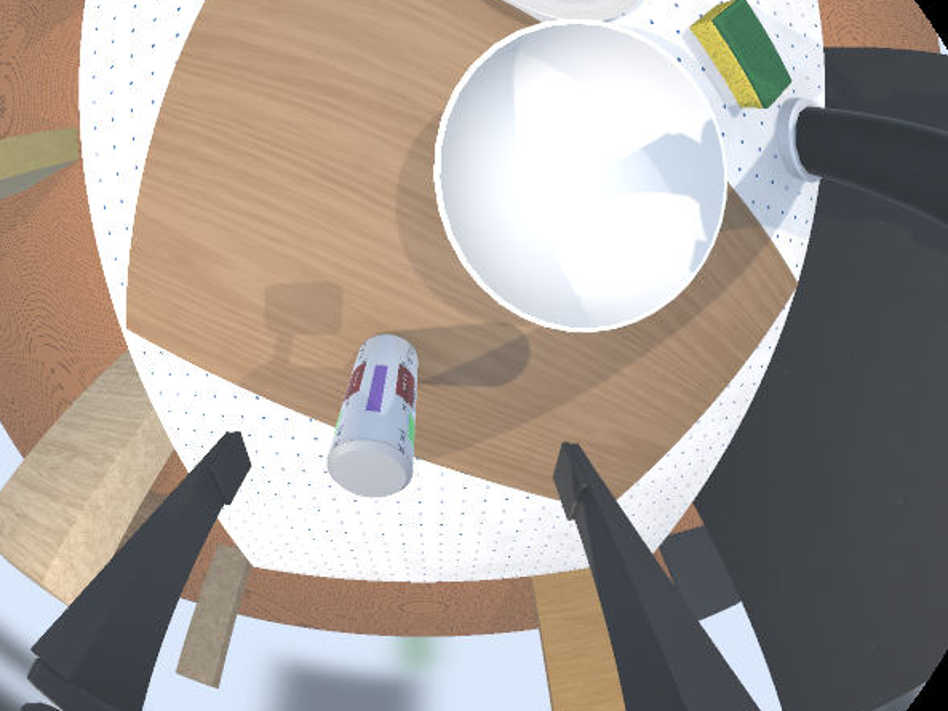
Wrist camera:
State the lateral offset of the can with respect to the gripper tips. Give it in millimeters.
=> left: 23 mm
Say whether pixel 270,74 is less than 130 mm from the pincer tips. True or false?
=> false
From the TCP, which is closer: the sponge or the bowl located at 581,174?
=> the bowl
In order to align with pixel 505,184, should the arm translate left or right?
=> right
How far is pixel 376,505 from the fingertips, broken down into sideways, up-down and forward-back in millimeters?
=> left: 65 mm; down: 290 mm; forward: 237 mm
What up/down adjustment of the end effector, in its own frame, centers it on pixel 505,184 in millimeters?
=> up: 77 mm
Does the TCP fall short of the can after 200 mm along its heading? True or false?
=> false
